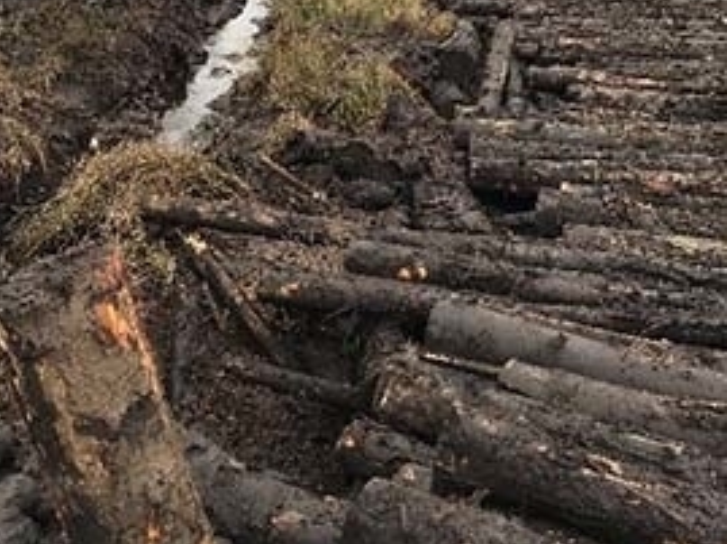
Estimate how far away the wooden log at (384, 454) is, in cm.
473.8
